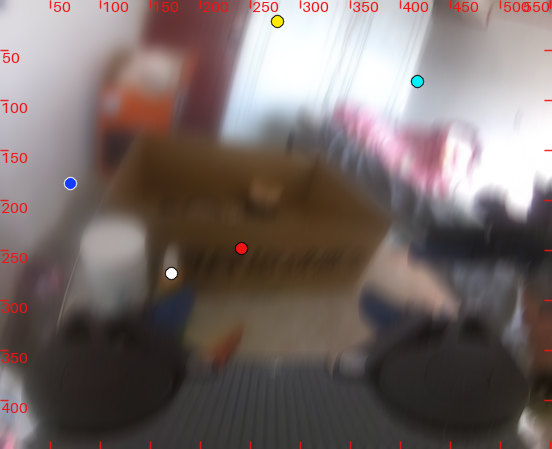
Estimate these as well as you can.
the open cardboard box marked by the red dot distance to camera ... 230 mm
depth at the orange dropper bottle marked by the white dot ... 177 mm
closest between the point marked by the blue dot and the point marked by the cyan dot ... the point marked by the blue dot
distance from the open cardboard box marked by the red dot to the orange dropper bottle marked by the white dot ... 72 mm
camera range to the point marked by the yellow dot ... 1488 mm
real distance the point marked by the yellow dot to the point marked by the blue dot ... 1745 mm
